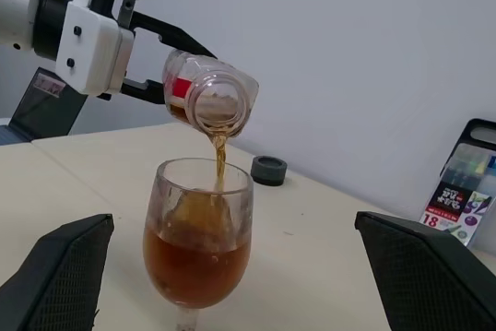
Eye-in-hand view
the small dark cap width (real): 5.9 cm
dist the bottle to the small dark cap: 42.5 cm
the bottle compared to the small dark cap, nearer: The bottle
